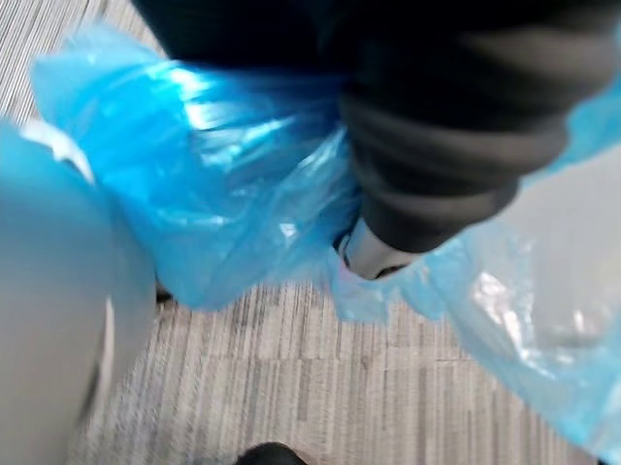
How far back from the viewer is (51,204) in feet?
0.289

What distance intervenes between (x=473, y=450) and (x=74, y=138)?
3.654 ft

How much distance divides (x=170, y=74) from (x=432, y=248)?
0.081m

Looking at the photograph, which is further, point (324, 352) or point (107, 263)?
point (324, 352)

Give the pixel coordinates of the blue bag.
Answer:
(223, 193)

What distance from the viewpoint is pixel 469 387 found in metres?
0.876

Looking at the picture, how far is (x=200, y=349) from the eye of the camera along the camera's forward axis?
527mm

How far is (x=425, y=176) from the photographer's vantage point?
60 mm

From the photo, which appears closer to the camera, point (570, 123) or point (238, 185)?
point (238, 185)

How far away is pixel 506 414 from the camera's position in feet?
3.112

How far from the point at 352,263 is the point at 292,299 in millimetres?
541

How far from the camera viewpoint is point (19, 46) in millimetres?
470

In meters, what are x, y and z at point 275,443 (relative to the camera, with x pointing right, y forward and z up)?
(-0.086, 0.567, -0.389)

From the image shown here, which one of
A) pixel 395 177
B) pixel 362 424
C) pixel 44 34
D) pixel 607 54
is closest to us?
pixel 607 54

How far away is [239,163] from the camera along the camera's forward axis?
0.076 meters

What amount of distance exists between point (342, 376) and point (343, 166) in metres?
0.671

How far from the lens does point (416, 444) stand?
0.745 metres

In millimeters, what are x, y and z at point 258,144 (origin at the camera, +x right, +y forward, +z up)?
(-16, 75, 25)
